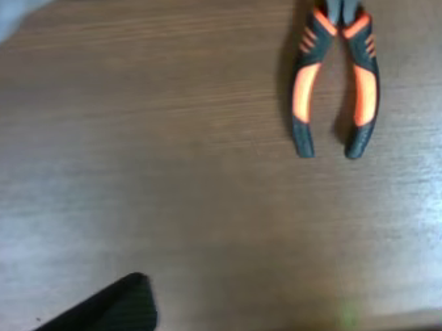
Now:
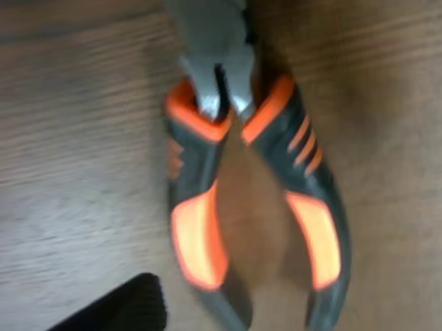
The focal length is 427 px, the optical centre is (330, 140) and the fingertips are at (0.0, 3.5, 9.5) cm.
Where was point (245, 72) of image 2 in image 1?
[354, 4]
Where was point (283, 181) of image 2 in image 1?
[357, 61]
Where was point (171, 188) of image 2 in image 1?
[298, 60]
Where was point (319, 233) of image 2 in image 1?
[368, 90]
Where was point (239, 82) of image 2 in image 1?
[349, 8]
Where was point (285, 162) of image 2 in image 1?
[362, 49]
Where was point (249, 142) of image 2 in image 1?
[348, 37]
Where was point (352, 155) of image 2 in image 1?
[385, 59]
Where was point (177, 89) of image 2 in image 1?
[318, 6]
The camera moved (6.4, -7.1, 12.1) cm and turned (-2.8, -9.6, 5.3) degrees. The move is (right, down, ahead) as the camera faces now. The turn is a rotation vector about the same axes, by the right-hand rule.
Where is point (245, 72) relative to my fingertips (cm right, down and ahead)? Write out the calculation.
In image 1: (354, 4)
Lens distortion: small
With the camera's turn undone = (354, 4) rotated by (2.8, 9.6, -5.3) degrees = (414, -28)
Parallax in x = 414 - 245 = 169 px
Pixels from centre = 414 - 330 = 84 px
Depth = (focal length * move right - pixels from centre * move ahead) / parallax = (427 * 6.4 - 84 * 12.1) / 169 = (2732.8 - 1016.4) / 169 = 1716.4 / 169 = 10.2 cm
Right of the camera = (x - centre x) * depth / focal length = (245 - 330) * 10.2 / 427 = -2.0 cm
Down from the camera = (y - centre y) * depth / focal length = (72 - 140) * 10.2 / 427 = -1.6 cm
From the fingertips = (right, down, depth) - fingertips = (-2.0, -1.6, 10.2) - (0.0, 3.5, 9.5) = (-2.0, -5.1, 0.7) cm
Would the fingertips close on that exact spot? no
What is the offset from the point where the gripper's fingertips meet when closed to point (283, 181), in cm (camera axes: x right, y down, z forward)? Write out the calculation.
In image 1: (357, 61)
Lens distortion: small
With the camera's turn undone = (357, 61) rotated by (2.8, 9.6, -5.3) degrees = (422, 31)
Parallax in y = 31 - 181 = -150 px
Pixels from centre = 31 - 140 = -109 px
Depth = (focal length * move down - pixels from centre * move ahead) / parallax = (427 * (-7.1) - (-109) * 12.1) / (-150) = (-3031.7 - (-1318.9)) / (-150) = -1712.8 / (-150) = 11.4 cm
Right of the camera = (x - centre x) * depth / focal length = (283 - 330) * 11.4 / 427 = -1.3 cm
Down from the camera = (y - centre y) * depth / focal length = (181 - 140) * 11.4 / 427 = 1.1 cm
From the fingertips = (right, down, depth) - fingertips = (-1.3, 1.1, 11.4) - (0.0, 3.5, 9.5) = (-1.3, -2.4, 1.9) cm
Would the fingertips close on that exact spot? no
